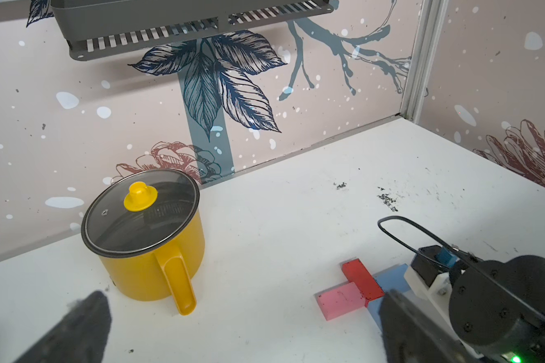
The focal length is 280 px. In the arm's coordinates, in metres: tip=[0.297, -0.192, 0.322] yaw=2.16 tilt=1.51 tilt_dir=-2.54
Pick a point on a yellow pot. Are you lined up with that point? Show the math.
Yellow pot: pixel (141, 228)
Where the gripper would land if lowered straight down: below the picture
Error right in the picture ≈ -0.154 m
Error up in the picture ≈ 0.216 m
Picture right, in the arm's axes = (cos(yaw), sin(yaw)) = (cos(2.16), sin(2.16)) = (-0.556, 0.831)
Picture up, in the arm's axes = (-sin(yaw), cos(yaw)) = (-0.831, -0.556)
Move = error right × picture right + error up × picture up = -0.154 × (-0.556, 0.831) + 0.216 × (-0.831, -0.556) = (-0.094, -0.248) m
New position = tip + move = (0.297, -0.192) + (-0.094, -0.248) = (0.203, -0.440) m
Length of the move = √((-0.094)² + (-0.248)²) = 0.265 m
Lined up (within 0.02 m)? 0.265 ≥ 0.02, so no
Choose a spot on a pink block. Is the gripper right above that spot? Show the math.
Pink block: pixel (341, 300)
Where the gripper would land if lowered straight down: below the picture
Error right in the picture ≈ 0.114 m
Error up in the picture ≈ 0.176 m
Picture right, in the arm's axes = (cos(yaw), sin(yaw)) = (cos(2.16), sin(2.16)) = (-0.556, 0.831)
Picture up, in the arm's axes = (-sin(yaw), cos(yaw)) = (-0.831, -0.556)
Move = error right × picture right + error up × picture up = 0.114 × (-0.556, 0.831) + 0.176 × (-0.831, -0.556) = (-0.210, -0.003) m
New position = tip + move = (0.297, -0.192) + (-0.210, -0.003) = (0.087, -0.195) m
Length of the move = √((-0.210)² + (-0.003)²) = 0.210 m
Lined up (within 0.02 m)? 0.210 ≥ 0.02, so no
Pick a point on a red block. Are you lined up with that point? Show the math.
Red block: pixel (357, 275)
Where the gripper would land if lowered straight down: below the picture
Error right in the picture ≈ 0.148 m
Error up in the picture ≈ 0.211 m
Picture right, in the arm's axes = (cos(yaw), sin(yaw)) = (cos(2.16), sin(2.16)) = (-0.556, 0.831)
Picture up, in the arm's axes = (-sin(yaw), cos(yaw)) = (-0.831, -0.556)
Move = error right × picture right + error up × picture up = 0.148 × (-0.556, 0.831) + 0.211 × (-0.831, -0.556) = (-0.258, 0.006) m
New position = tip + move = (0.297, -0.192) + (-0.258, 0.006) = (0.039, -0.186) m
Length of the move = √((-0.258)² + 0.006²) = 0.258 m
Lined up (within 0.02 m)? 0.258 ≥ 0.02, so no
